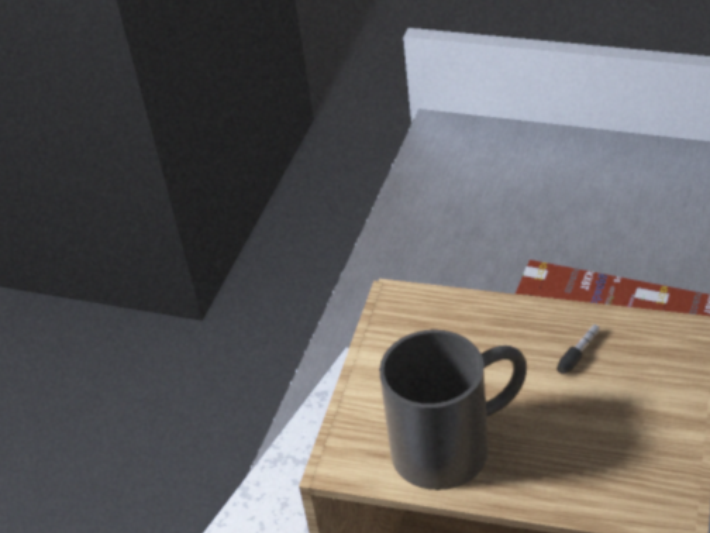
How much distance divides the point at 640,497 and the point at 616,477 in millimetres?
22

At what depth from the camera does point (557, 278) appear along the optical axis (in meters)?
1.367

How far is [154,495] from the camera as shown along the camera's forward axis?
2.317m

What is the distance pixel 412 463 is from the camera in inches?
33.05

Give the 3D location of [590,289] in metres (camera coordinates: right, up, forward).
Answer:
(0.250, -0.025, 1.350)

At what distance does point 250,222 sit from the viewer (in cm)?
279.3

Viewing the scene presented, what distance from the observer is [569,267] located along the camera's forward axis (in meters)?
1.378

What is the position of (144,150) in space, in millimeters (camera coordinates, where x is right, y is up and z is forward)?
(-382, 211, 2332)

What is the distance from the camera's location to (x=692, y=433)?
0.863 metres

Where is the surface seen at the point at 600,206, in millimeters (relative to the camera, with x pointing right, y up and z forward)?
(282, 69, 1463)

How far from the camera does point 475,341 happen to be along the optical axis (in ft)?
3.102

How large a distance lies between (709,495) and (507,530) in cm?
34.6

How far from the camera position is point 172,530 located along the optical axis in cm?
225.6

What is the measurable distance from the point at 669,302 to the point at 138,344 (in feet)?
4.897

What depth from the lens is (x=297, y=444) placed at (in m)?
1.254

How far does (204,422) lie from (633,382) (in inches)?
63.70
